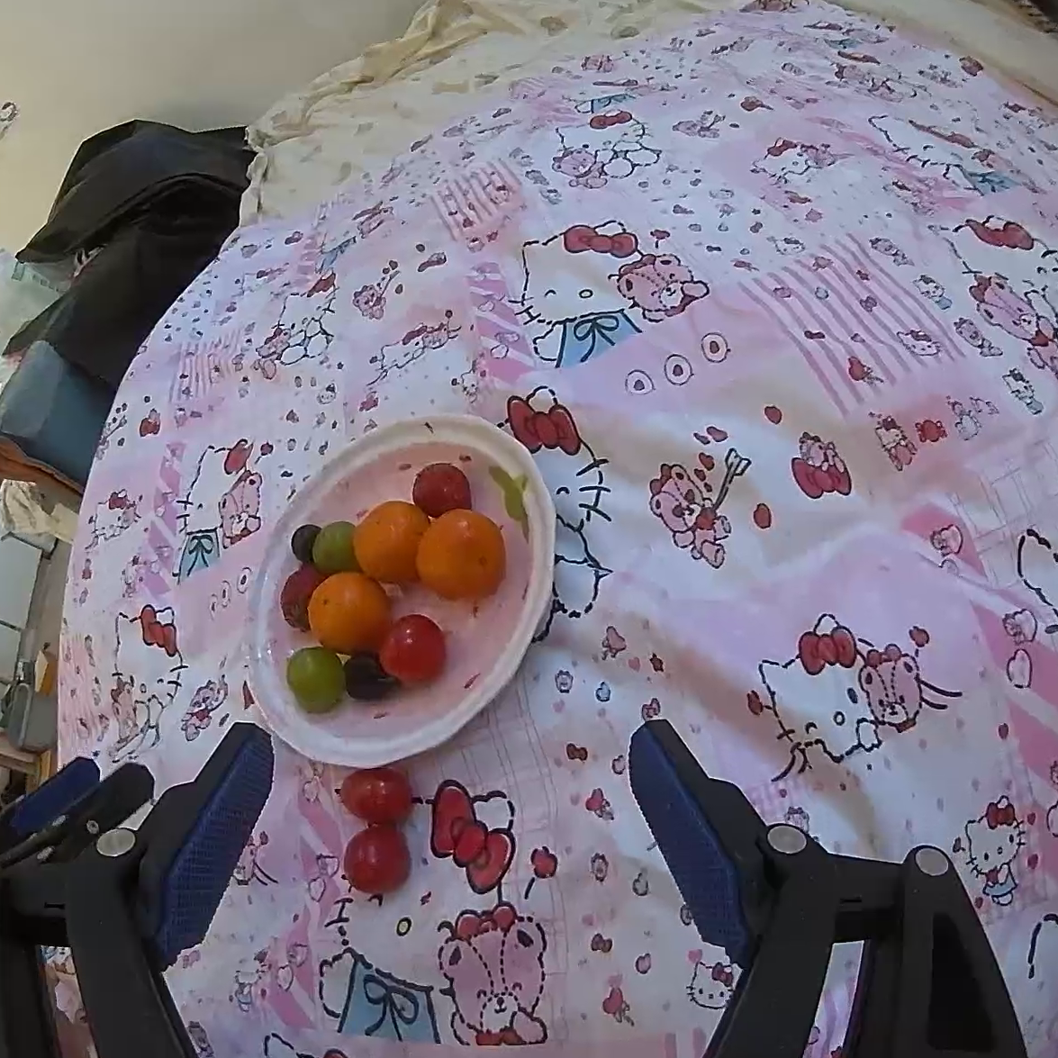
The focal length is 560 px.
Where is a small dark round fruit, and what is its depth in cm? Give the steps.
Location: (439, 489)
Edge pixels: (413, 495), (468, 481)
Span in pixels = sqrt((468 - 413)^2 + (495 - 481)^2) = 57 px
Physical span ≈ 3.0 cm
Depth = focal length * physical span / span in pixels = 560 * 3.0 / 57 = 29.5 cm
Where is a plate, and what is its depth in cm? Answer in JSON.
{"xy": [490, 631], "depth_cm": 26.6}
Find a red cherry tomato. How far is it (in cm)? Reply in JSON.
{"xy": [375, 859], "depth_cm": 22.3}
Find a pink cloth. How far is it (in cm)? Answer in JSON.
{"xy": [830, 335], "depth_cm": 19.5}
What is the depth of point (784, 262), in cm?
22.2
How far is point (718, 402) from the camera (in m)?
0.23
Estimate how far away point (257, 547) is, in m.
0.36
